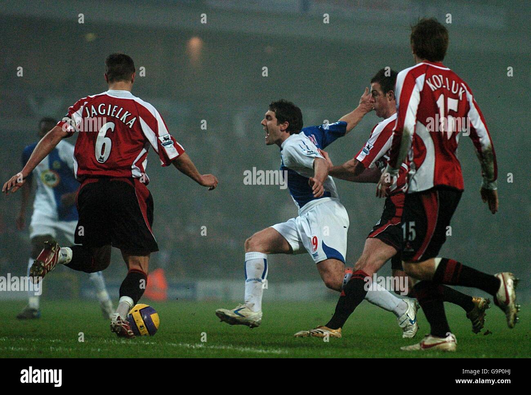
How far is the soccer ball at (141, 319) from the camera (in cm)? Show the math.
Opposite edges: (127, 319), (159, 319)
Real size: about 27.7 cm
Size in pixels = 159 - 127 = 32 px
Focal length: about 1370 px
Depth = focal length * real size / size in pixels = 1370 * 27.7 / 32 = 1185.9 cm
